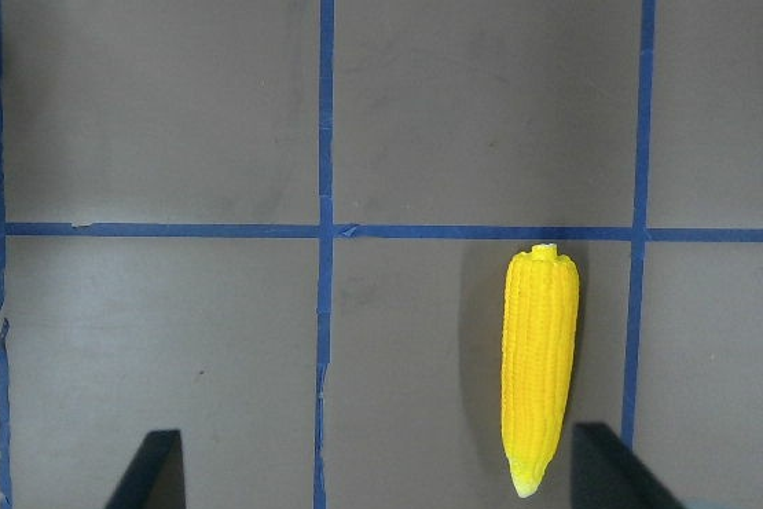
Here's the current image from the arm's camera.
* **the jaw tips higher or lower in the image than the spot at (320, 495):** higher
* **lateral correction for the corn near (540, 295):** right
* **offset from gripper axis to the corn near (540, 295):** 13.3 cm right, then 2.9 cm down
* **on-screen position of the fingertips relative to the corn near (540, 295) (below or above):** below
